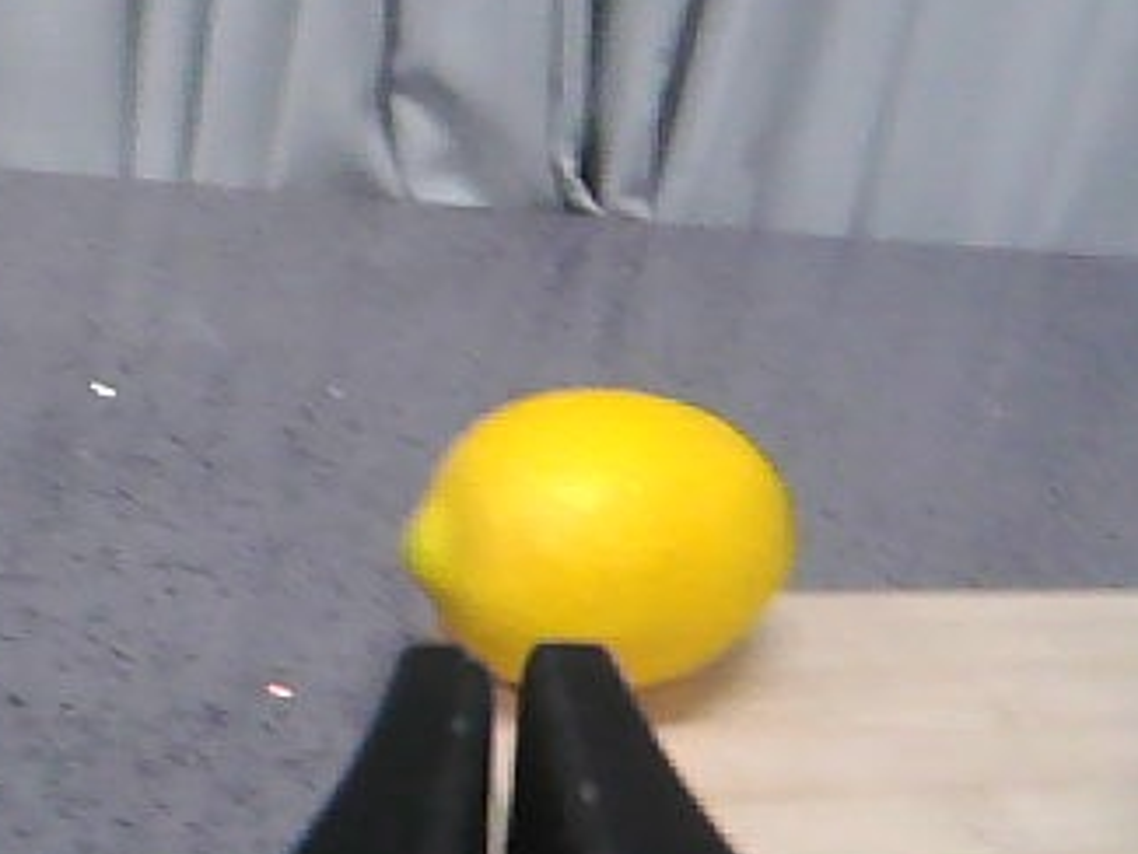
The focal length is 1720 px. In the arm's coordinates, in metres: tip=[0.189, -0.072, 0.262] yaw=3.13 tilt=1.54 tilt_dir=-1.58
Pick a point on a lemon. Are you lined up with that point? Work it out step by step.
Lemon: at (600, 533)
Spot straight below the gripper: below the image
Error right in the image ~ 0.038 m
Error up in the image ~ 0.202 m
Image right, in the arm's axes = (cos(yaw), sin(yaw)) = (cos(3.13), sin(3.13)) = (-1.000, 0.012)
Image up, in the arm's axes = (-sin(yaw), cos(yaw)) = (-0.012, -1.000)
Move = error right * image right + error up * image up = 0.038 * (-1.000, 0.012) + 0.202 * (-0.012, -1.000) = (-0.040, -0.202) m
Target = tip + move = (0.189, -0.072) + (-0.040, -0.202) = (0.149, -0.274) m
Length of the move = sqrt((-0.040)**2 + (-0.202)**2) = 0.206 m
Lined up (within 0.02 m)? 0.206 >= 0.02, so no
